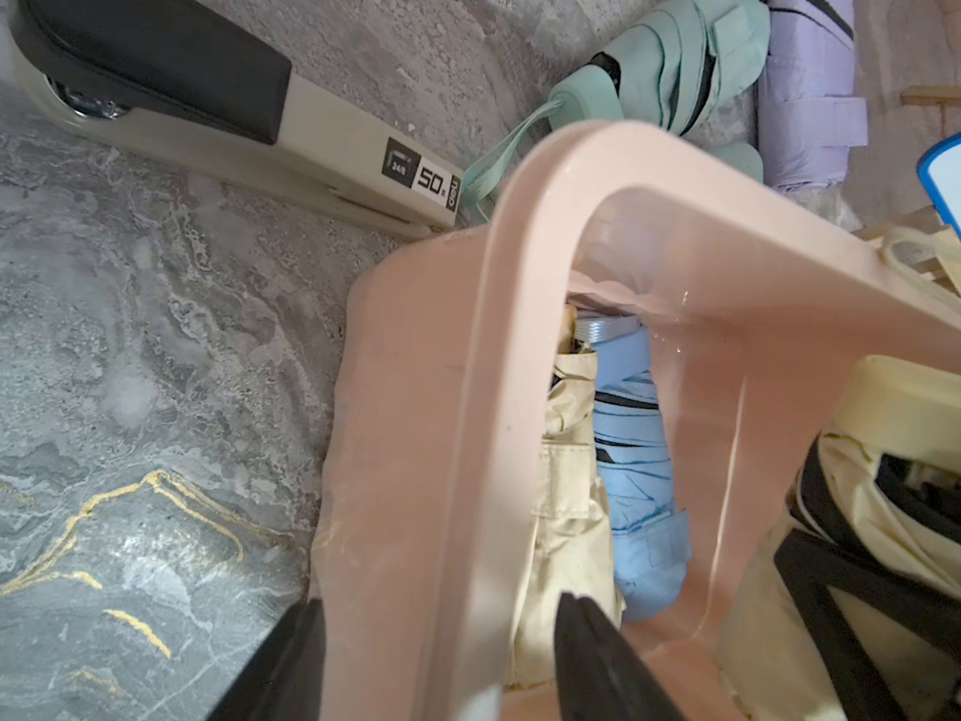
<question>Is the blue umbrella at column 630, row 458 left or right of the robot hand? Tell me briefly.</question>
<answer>Right, judging by the image.</answer>
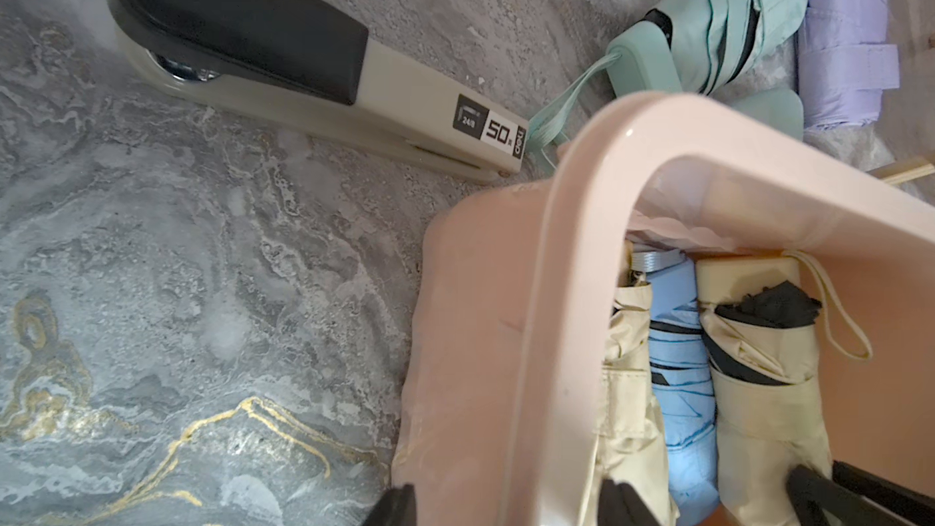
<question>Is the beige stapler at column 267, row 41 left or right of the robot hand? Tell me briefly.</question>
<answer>Left, judging by the image.</answer>
